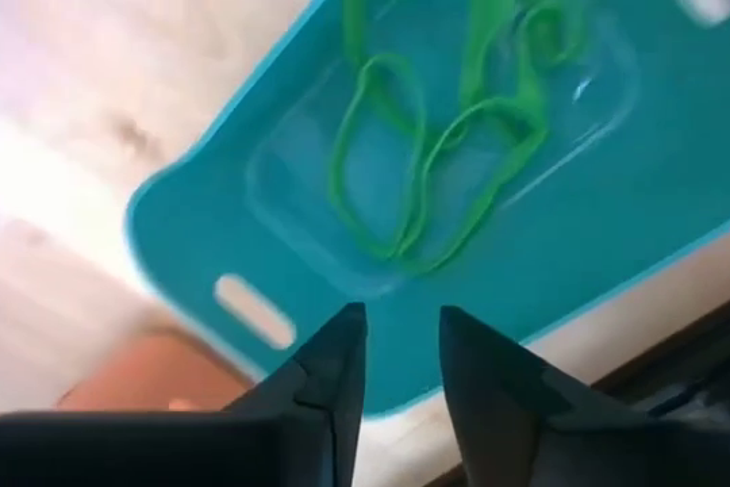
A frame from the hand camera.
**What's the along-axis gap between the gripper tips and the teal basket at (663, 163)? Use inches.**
1.0

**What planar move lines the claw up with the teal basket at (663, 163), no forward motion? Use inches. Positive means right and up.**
2.9, 1.4

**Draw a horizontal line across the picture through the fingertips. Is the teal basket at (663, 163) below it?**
no

